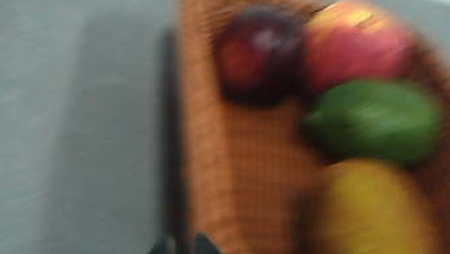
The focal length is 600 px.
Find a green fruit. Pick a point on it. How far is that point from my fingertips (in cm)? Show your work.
Where the fingertips would meet: at (189, 253), depth ≈ 12.3 cm
Green fruit: at (375, 121), depth ≈ 35.4 cm
Forward = object depth - fingertip depth = 35.4 - 12.3 = 23.1 cm
Right of the fingertips ≈ 11.2 cm
Down from the fingertips ≈ -2.3 cm
Distance = sqrt(forward^2 + right^2 + down^2) = sqrt(23.1^2 + 11.2^2 + (-2.3)^2) = 25.8 cm
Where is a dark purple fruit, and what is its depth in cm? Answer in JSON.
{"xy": [260, 53], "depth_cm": 38.2}
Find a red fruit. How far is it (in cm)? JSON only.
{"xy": [358, 44], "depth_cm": 39.1}
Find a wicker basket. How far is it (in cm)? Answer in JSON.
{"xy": [240, 175], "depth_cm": 34.6}
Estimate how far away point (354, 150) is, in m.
0.359
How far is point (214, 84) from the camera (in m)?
0.402
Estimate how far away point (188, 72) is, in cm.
32.9
